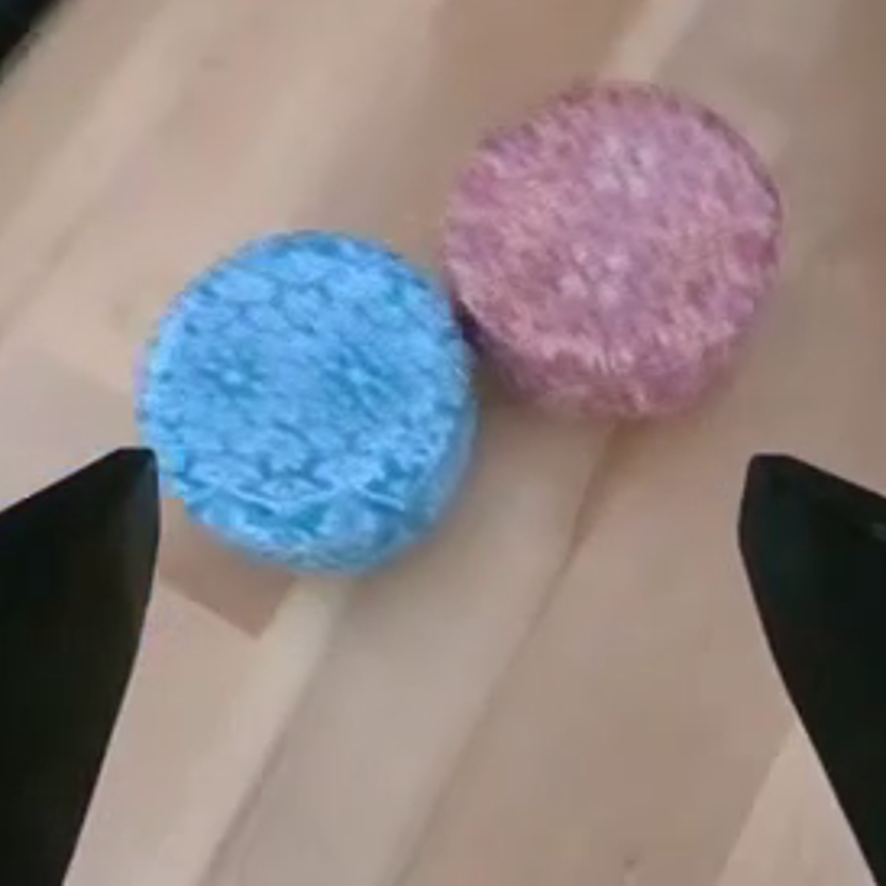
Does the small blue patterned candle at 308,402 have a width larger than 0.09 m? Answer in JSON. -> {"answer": false}
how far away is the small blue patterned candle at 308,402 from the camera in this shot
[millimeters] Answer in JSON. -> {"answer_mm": 191}
